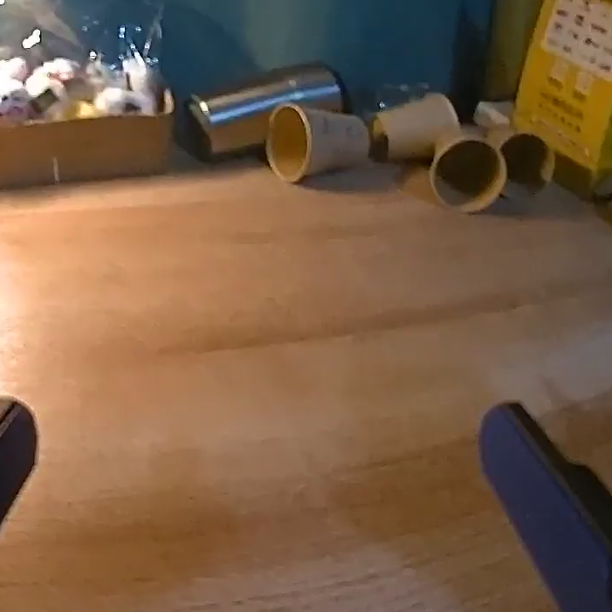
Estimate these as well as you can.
<question>If the robot must push one through a tight opening, which is the safer choice, the tan paper cup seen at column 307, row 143 or the yellow box seen at column 584, row 88?</question>
<answer>The tan paper cup</answer>
<question>If a label said the tan paper cup is shorter than the yellow box seen at column 584, row 88, would the label be inaccurate?</question>
<answer>No</answer>
<question>Is more or less of the cardboard box seen at column 127, row 143 found on the photo's right half than on its left half?</question>
<answer>Less</answer>
